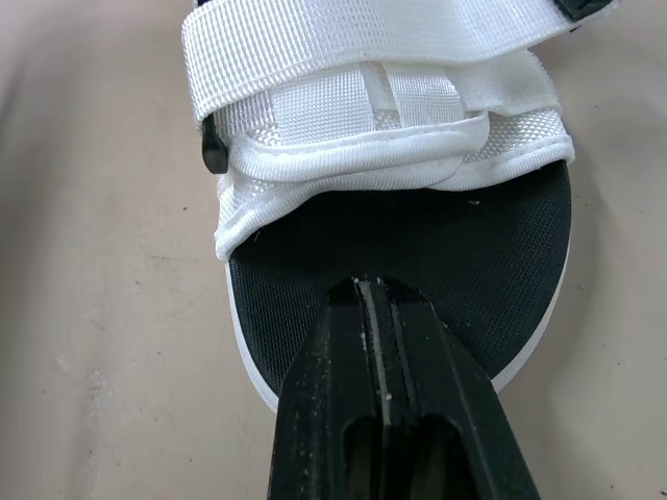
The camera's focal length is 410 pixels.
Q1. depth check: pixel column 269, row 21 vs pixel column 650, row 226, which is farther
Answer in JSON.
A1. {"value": "pixel column 650, row 226"}

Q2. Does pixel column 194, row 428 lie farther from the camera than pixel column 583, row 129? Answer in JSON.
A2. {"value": false}

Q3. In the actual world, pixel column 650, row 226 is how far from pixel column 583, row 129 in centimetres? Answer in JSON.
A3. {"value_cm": 4.0}

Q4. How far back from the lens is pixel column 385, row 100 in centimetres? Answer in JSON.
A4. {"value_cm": 8.8}

